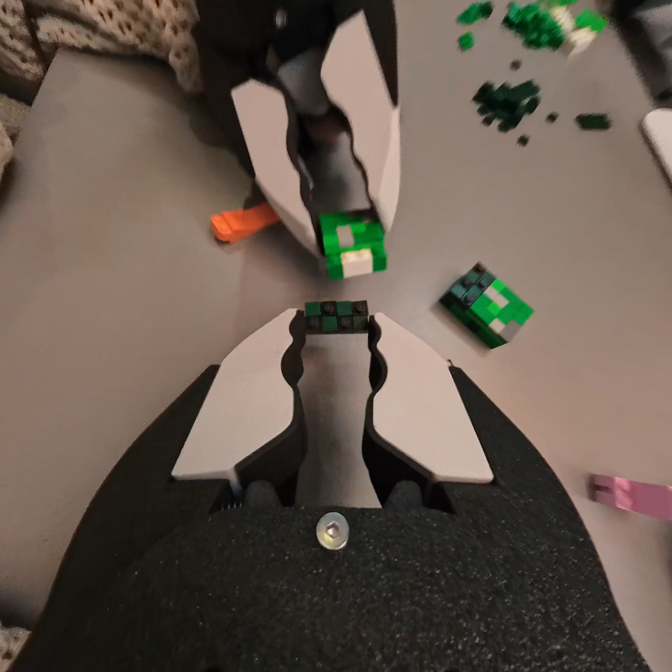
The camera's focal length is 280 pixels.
Determine whether the surface at (327, 74) is located at a distance greater than 20 centimetres from the camera. nope
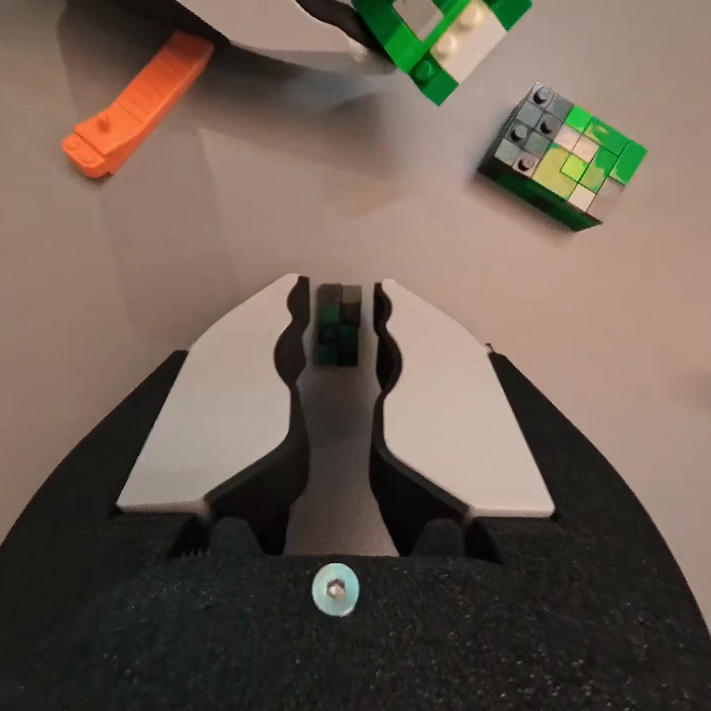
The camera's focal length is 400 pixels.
Determine whether the surface at (249, 295) is located at a distance greater than 30 centimetres from the camera. nope
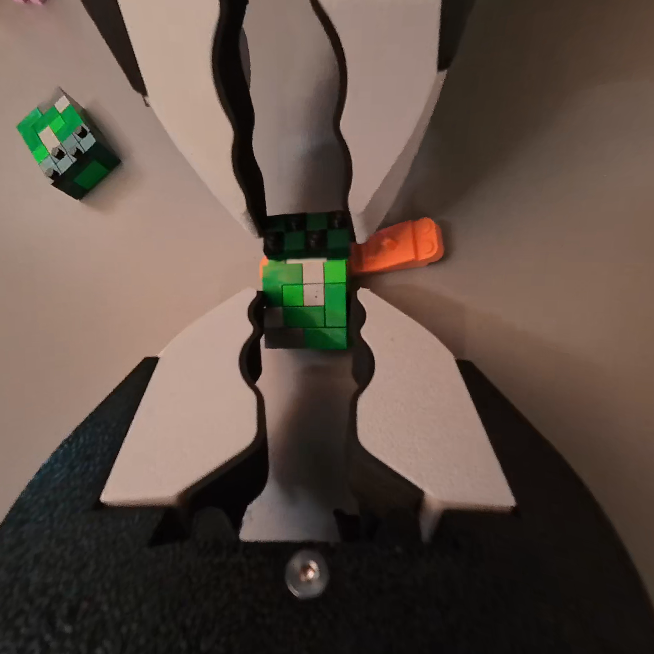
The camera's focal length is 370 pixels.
Determine whether the surface at (545, 231) is located at a distance greater than 30 centimetres from the camera. nope
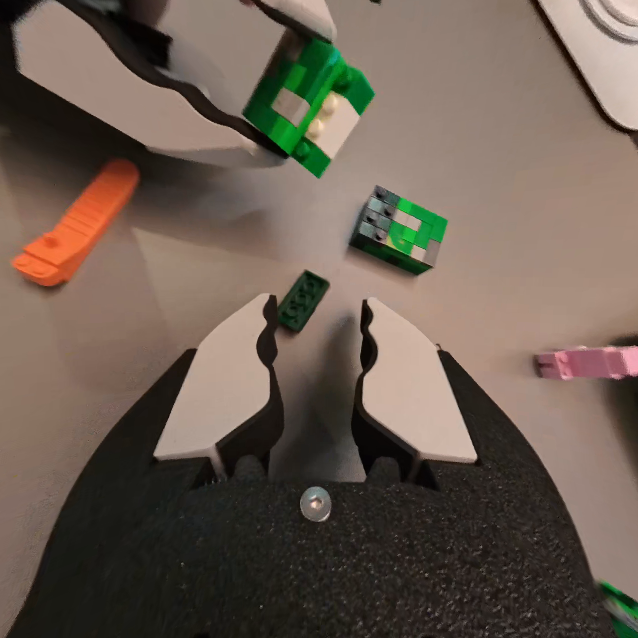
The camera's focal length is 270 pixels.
Determine whether the surface at (549, 87) is located at a distance greater than 9 centimetres from the camera. yep
